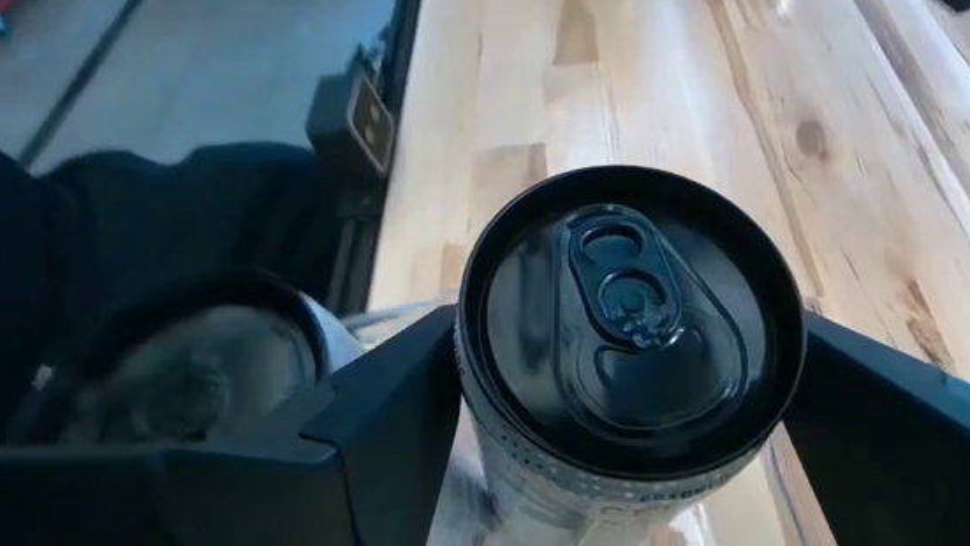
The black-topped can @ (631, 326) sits 2.4 cm from the gripper's fingertips.
